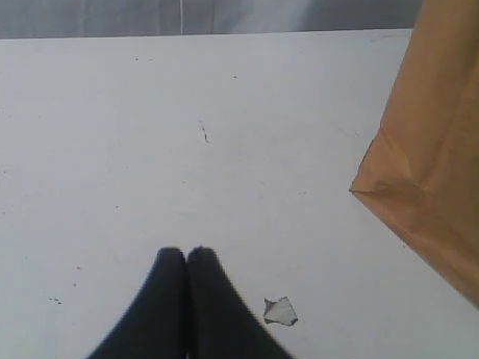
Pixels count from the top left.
What would you say the width of the small white scrap at (281,312) is in cm? 1.9
So how far away from us is the small white scrap at (281,312) in this picture in cm? 31.6
